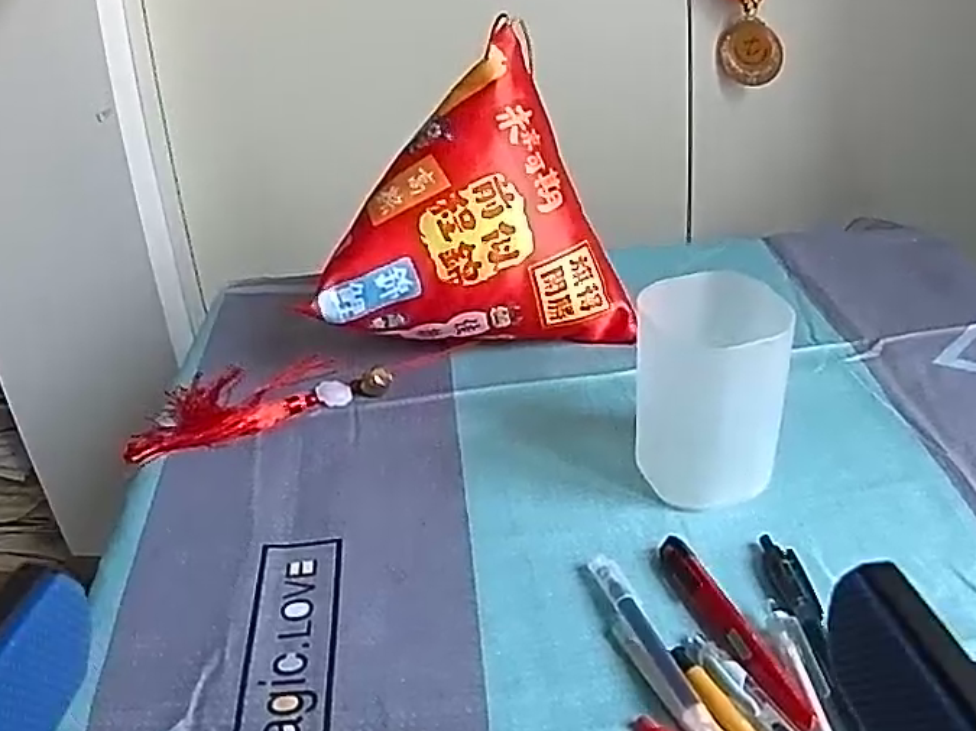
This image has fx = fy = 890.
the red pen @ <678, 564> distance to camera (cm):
37.6
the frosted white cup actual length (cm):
11.6
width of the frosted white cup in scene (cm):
7.0
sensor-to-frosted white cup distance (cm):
40.5
